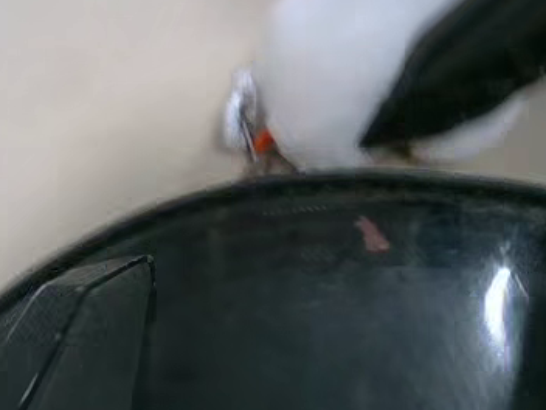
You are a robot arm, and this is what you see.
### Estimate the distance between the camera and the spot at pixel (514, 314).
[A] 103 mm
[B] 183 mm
[A]

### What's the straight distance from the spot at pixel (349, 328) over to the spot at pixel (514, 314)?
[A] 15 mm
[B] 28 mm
[B]

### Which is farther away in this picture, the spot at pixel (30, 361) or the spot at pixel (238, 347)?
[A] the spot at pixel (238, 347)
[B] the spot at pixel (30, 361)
[A]

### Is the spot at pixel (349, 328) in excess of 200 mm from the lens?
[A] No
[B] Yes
[A]

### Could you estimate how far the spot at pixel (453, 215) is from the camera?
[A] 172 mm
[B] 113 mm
[B]

